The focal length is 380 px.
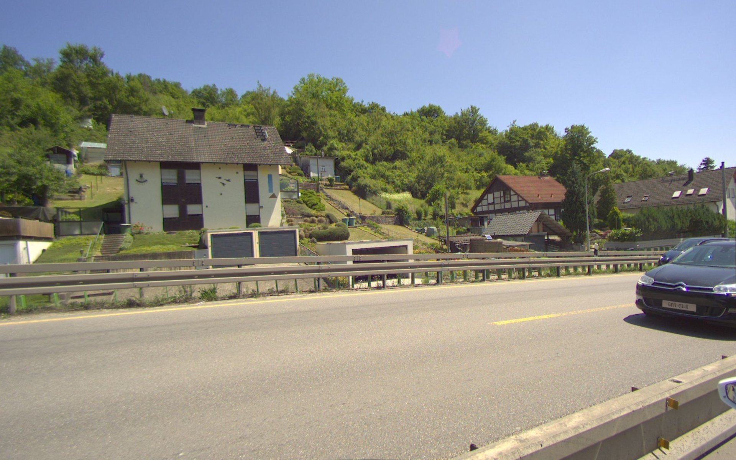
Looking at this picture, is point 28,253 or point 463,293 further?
point 28,253

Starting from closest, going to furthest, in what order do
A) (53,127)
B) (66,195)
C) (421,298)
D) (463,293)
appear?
(421,298) < (463,293) < (66,195) < (53,127)

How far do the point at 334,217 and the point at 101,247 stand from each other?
1837 cm

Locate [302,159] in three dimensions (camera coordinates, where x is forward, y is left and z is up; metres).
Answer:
(63.41, 11.51, 11.81)

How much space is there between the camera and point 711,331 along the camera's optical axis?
20.0ft

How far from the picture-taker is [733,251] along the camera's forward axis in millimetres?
8213

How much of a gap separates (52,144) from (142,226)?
945 inches

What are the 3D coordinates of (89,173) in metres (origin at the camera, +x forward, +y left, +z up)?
(45.45, 33.83, 6.86)

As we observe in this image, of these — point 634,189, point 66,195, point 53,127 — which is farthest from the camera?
point 634,189

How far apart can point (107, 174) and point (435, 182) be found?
4288 cm

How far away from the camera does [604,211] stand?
172 ft

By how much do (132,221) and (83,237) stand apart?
123 inches

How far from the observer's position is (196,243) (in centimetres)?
2746

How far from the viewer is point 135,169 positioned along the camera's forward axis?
97.5 ft

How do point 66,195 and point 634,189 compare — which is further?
point 634,189

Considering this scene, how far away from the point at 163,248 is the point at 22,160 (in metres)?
18.9

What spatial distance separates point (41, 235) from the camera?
24.2 metres

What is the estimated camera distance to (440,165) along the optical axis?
2610 inches

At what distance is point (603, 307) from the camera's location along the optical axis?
7.87 meters

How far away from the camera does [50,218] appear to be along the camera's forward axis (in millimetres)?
27831

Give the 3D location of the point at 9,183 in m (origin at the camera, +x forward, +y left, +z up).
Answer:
(31.52, 30.17, 3.99)

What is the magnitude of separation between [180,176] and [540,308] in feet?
101

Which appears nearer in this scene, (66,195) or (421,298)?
(421,298)
